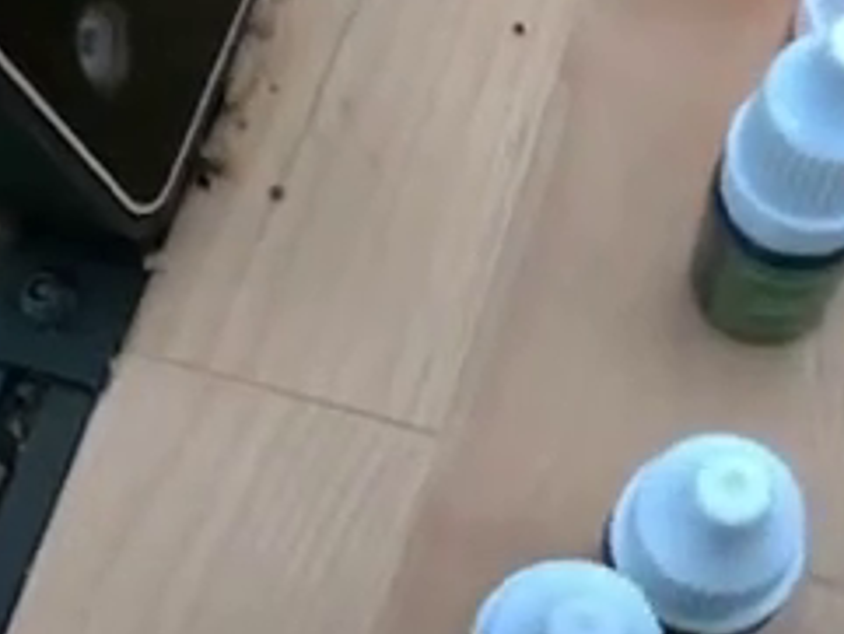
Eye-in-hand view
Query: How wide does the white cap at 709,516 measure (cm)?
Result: 1.6 centimeters.
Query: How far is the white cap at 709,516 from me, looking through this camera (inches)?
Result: 3.6 inches.
